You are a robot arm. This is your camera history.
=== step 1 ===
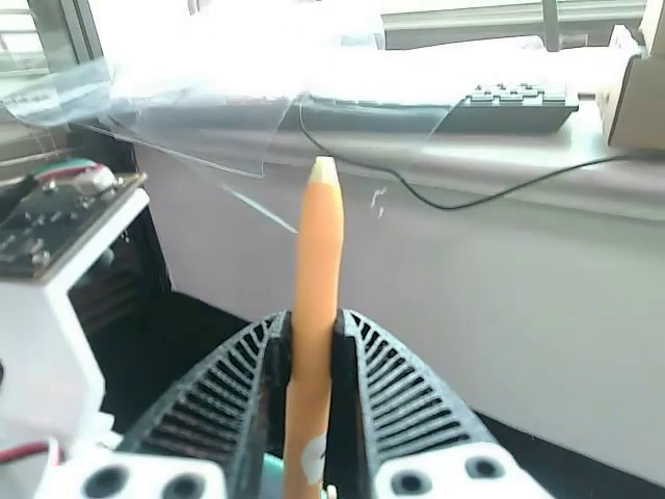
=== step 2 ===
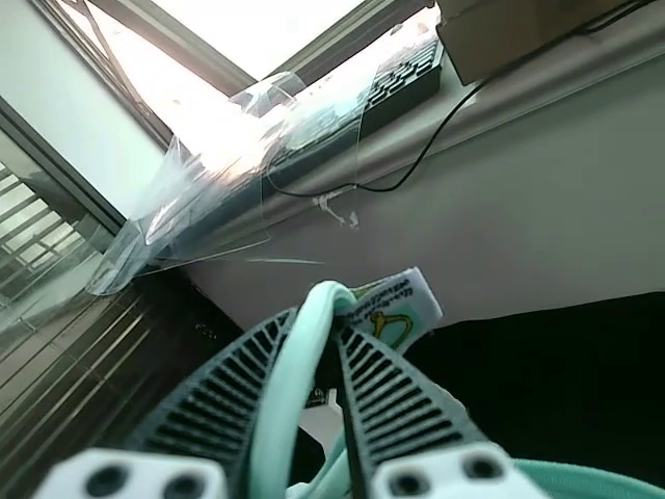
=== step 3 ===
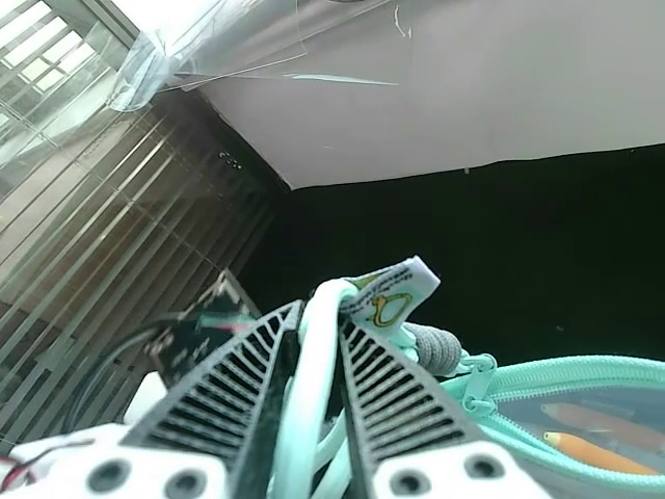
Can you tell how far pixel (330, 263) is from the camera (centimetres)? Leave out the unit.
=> 65.6
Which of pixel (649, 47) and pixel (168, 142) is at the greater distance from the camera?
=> pixel (168, 142)
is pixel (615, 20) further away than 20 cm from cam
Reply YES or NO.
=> YES
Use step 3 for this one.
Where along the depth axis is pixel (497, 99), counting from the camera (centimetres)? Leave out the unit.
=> 48.0
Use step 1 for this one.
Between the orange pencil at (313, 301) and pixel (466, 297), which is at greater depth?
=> pixel (466, 297)
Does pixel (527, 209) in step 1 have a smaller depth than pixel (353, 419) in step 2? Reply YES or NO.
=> NO
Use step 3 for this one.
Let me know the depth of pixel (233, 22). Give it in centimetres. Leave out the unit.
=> 47.5
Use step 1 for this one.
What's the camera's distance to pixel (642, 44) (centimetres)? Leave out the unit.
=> 24.9
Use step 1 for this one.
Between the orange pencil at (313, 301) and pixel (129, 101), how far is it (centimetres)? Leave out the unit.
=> 37.3
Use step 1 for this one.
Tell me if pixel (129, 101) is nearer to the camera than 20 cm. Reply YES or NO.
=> NO
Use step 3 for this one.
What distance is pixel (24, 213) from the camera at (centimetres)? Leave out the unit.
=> 56.4
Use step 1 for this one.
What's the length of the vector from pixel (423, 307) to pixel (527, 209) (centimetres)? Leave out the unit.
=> 14.3
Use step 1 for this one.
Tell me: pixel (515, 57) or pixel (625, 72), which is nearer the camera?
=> pixel (625, 72)
